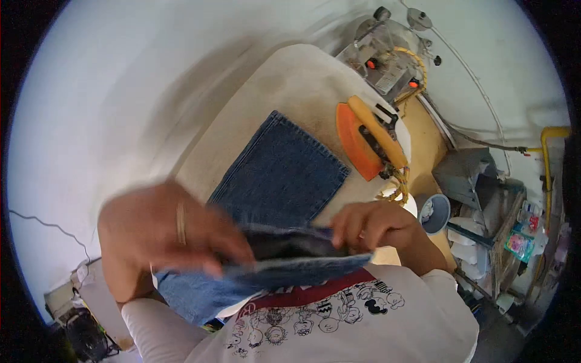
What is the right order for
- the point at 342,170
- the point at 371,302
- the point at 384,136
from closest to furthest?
the point at 371,302 < the point at 384,136 < the point at 342,170

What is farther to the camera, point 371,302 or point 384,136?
point 384,136

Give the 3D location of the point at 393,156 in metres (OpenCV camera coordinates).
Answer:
(0.195, -0.045, 0.320)

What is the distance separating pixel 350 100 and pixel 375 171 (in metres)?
0.187

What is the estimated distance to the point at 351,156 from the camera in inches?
16.93

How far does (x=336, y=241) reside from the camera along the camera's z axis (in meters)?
0.193

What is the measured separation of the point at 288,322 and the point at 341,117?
16.71 inches

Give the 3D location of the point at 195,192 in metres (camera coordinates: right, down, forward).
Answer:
(-0.278, 0.037, 0.479)

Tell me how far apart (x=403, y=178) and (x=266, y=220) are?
34.5 centimetres

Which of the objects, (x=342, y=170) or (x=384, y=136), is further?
(x=342, y=170)

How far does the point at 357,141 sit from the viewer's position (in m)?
0.411

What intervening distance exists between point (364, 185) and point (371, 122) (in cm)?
17.1

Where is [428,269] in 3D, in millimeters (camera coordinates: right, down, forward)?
(244, 161, 236)

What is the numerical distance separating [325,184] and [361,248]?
27.1 cm

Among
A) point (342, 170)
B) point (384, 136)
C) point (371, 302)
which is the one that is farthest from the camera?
point (342, 170)

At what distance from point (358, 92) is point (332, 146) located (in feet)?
0.526

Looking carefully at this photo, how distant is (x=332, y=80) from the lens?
1.392ft

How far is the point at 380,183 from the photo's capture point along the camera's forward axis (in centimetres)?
43.0

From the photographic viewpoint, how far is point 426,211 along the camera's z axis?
3.670ft

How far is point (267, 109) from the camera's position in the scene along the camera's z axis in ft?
1.456

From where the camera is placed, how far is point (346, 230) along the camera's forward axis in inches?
7.57

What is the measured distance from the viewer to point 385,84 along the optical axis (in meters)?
0.423
